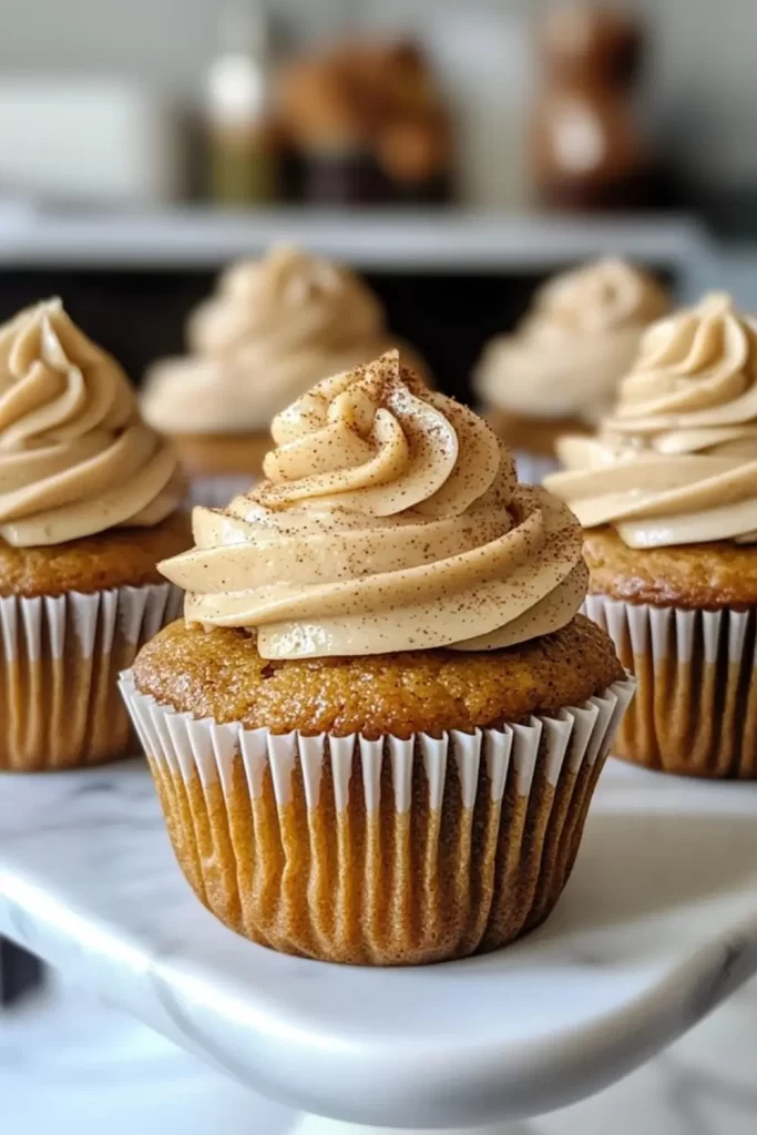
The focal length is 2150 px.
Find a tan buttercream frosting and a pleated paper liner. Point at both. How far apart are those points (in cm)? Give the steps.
Tan buttercream frosting: at (385, 531), depth ≈ 29.7 cm
Pleated paper liner: at (380, 828), depth ≈ 29.5 cm
Gap in the image plane ≈ 4.1 cm
Depth gap = 29.7 - 29.5 = 0.2 cm
Total distance = √(gap in the image plane² + depth gap²) = √(4.1² + 0.2²) = 4.1 cm
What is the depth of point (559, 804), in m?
0.303
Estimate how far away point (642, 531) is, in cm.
36.2
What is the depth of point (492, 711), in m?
0.292
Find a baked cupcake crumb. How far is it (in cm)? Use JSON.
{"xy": [376, 683], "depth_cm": 29.3}
